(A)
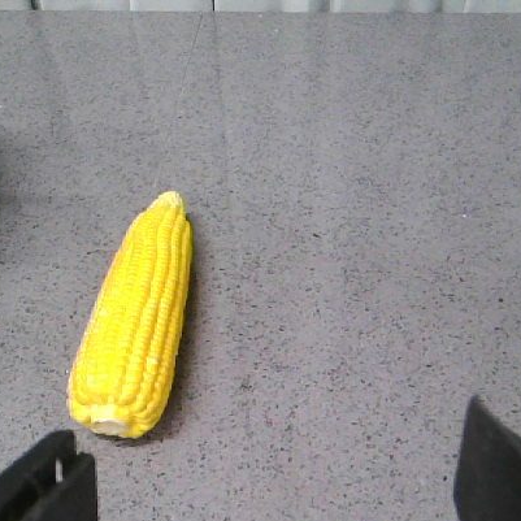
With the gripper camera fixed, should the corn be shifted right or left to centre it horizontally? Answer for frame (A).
Right.

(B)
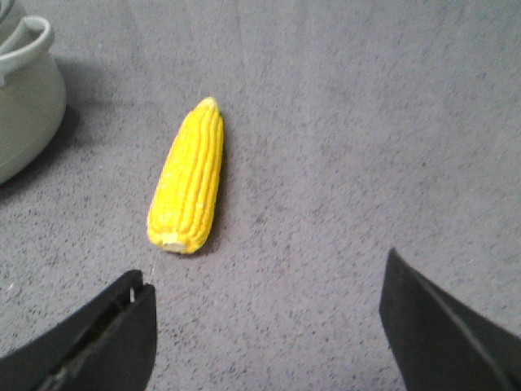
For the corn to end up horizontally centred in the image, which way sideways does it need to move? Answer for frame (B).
Right.

